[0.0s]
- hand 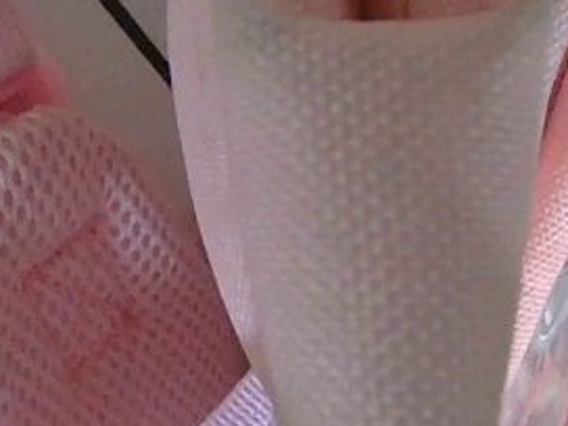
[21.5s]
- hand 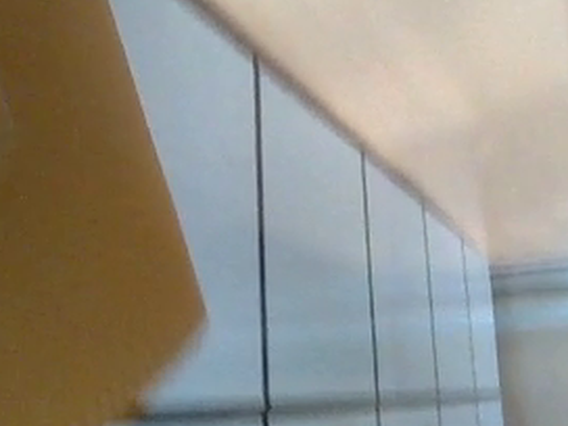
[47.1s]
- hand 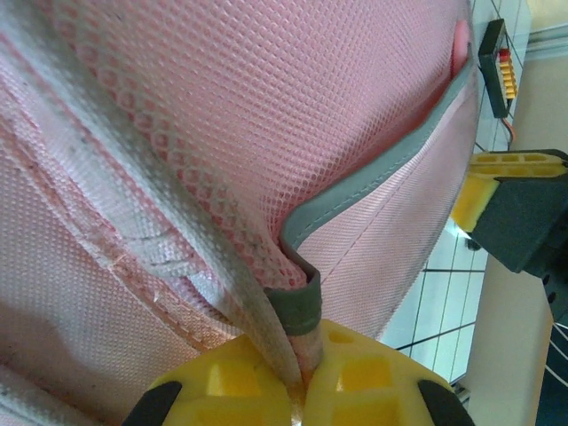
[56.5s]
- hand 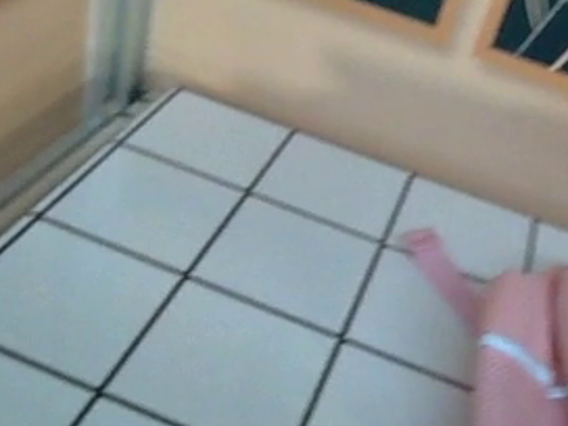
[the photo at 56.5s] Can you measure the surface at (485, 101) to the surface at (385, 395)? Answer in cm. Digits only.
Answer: 25.4
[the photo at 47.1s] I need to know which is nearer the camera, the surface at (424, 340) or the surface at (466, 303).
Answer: surface at (424, 340)
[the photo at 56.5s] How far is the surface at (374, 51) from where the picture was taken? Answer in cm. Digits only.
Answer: 61.5
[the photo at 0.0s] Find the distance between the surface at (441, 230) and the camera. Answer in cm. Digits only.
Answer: 5.8
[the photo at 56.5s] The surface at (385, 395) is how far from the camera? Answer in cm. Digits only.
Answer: 45.5
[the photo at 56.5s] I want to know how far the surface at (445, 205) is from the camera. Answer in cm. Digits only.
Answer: 61.4
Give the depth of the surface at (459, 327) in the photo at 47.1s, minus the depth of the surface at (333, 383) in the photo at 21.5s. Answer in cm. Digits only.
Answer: 33.9
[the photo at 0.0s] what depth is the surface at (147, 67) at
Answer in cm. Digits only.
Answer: 17.9
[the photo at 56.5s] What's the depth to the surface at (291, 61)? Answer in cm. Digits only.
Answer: 64.5
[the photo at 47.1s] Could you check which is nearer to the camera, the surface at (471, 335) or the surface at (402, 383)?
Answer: surface at (402, 383)
